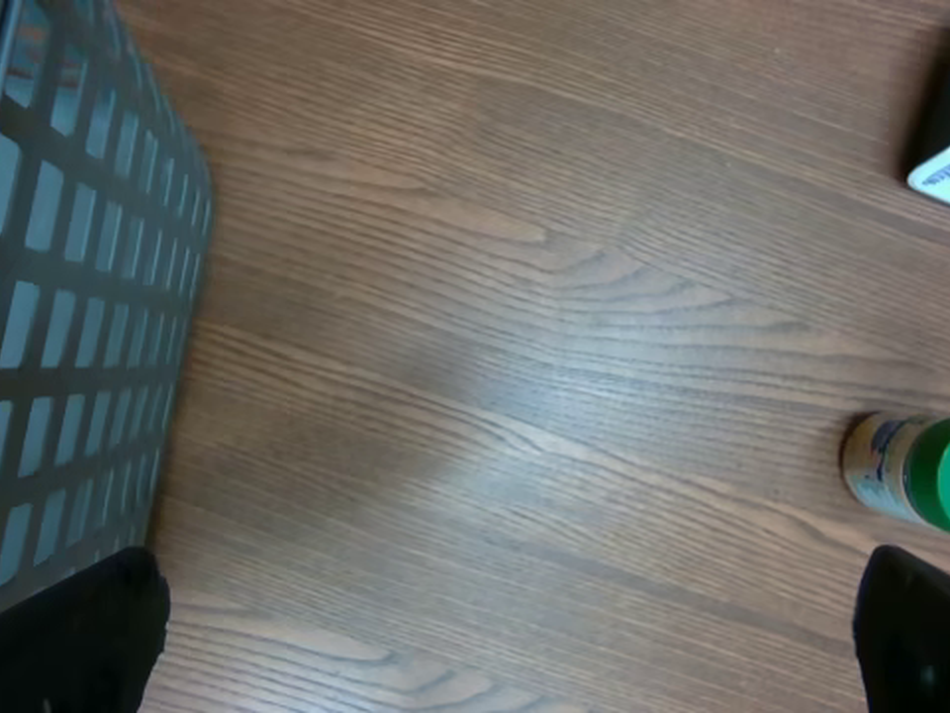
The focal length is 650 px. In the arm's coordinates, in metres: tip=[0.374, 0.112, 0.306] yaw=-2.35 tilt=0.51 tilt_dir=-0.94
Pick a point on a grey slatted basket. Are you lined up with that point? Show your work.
Grey slatted basket: pixel (30, 189)
Going straight down, the gripper lands at: (433, 435)
Error right in the picture ≈ -0.115 m
Error up in the picture ≈ 0.082 m
Picture right, in the arm's axes = (cos(yaw), sin(yaw)) = (cos(-2.35), sin(-2.35)) = (-0.703, -0.711)
Picture up, in the arm's axes = (-sin(yaw), cos(yaw)) = (0.711, -0.703)
Move = error right * picture right + error up * picture up = -0.115 * (-0.703, -0.711) + 0.082 * (0.711, -0.703) = (0.139, 0.024) m
Target = tip + move = (0.374, 0.112) + (0.139, 0.024) = (0.513, 0.136) m
Length of the move = sqrt(0.139^2 + 0.024^2) = 0.141 m
Lined up (within 0.02 m)? 0.141 >= 0.02, so no
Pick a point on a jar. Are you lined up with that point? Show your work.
Jar: pixel (949, 474)
Going straight down, the gripper lands at: (433, 435)
Error right in the picture ≈ 0.274 m
Error up in the picture ≈ -0.014 m
Picture right, in the arm's axes = (cos(yaw), sin(yaw)) = (cos(-2.35), sin(-2.35)) = (-0.703, -0.711)
Picture up, in the arm's axes = (-sin(yaw), cos(yaw)) = (0.711, -0.703)
Move = error right * picture right + error up * picture up = 0.274 * (-0.703, -0.711) + (-0.014) * (0.711, -0.703) = (-0.203, -0.185) m
Target = tip + move = (0.374, 0.112) + (-0.203, -0.185) = (0.171, -0.073) m
Length of the move = sqrt((-0.203)^2 + (-0.185)^2) = 0.275 m
Lined up (within 0.02 m)? 0.275 >= 0.02, so no
